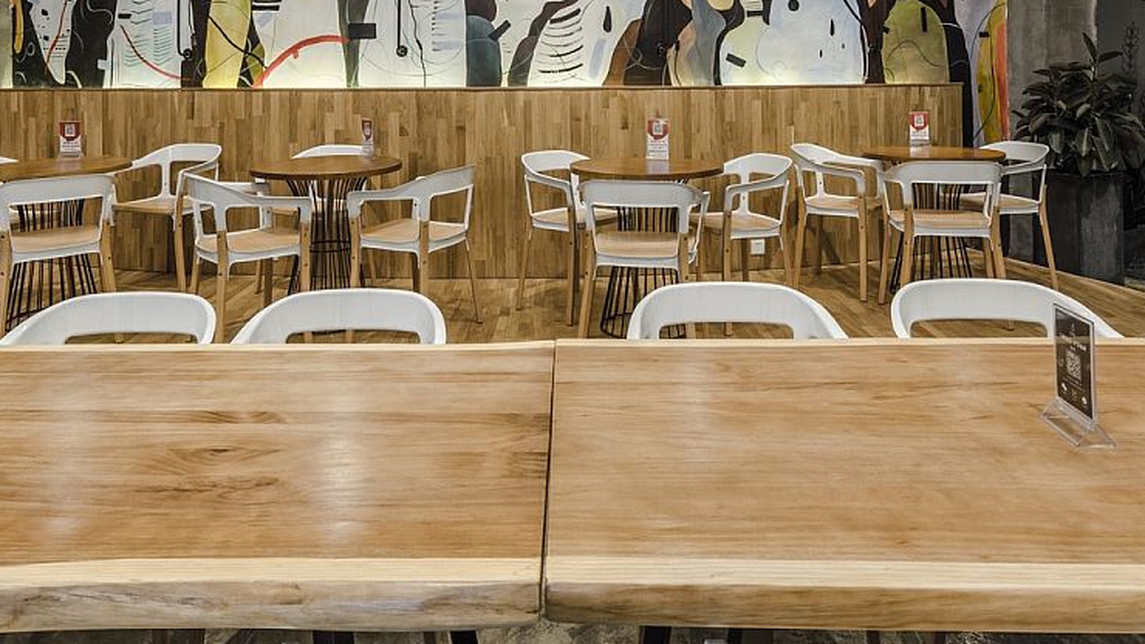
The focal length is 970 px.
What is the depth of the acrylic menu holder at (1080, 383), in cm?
145.5
